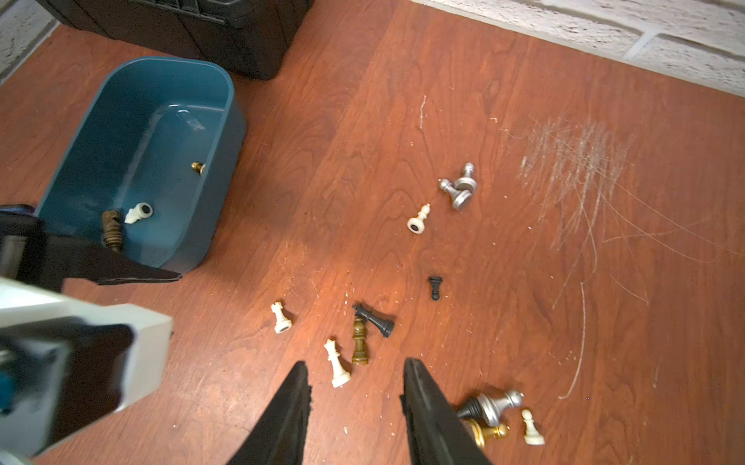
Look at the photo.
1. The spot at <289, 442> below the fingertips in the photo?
yes
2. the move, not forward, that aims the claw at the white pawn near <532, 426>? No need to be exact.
right by 16 cm / down by 18 cm
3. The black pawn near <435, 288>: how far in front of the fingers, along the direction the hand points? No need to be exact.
17 cm
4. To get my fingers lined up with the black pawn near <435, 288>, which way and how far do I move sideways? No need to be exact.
right by 8 cm
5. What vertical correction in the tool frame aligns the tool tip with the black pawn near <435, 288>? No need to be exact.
down by 9 cm
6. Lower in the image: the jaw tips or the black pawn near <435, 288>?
the jaw tips
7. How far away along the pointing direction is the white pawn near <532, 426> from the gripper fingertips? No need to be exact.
8 cm
